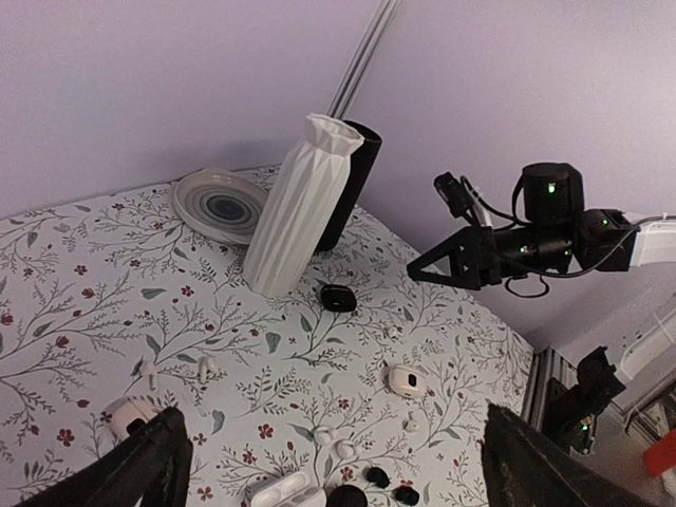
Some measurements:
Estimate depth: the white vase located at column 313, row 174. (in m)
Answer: ~0.379 meters
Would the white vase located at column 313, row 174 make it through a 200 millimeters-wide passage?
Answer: yes
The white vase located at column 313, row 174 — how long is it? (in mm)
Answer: ~242 millimeters
